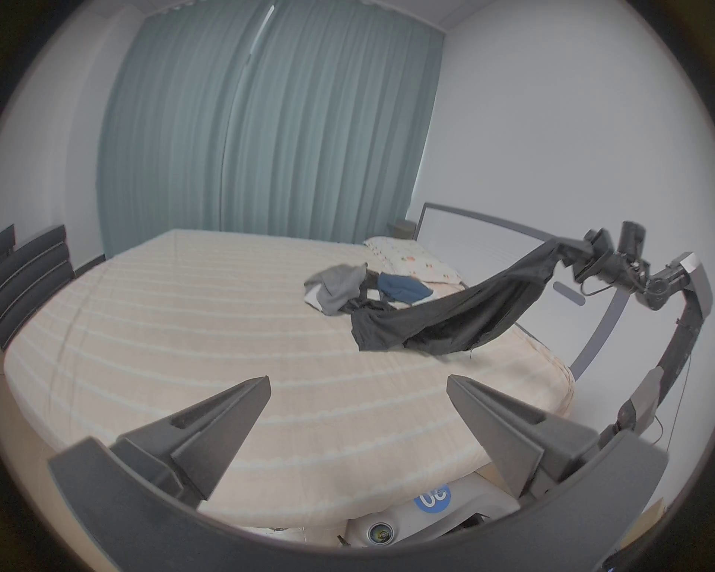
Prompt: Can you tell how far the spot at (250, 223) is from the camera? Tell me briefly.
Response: Looks like 149.4 cm.

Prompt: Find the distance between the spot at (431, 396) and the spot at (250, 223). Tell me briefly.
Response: Somewhere around 173.4 cm.

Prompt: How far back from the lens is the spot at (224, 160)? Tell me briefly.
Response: 120.0 cm.

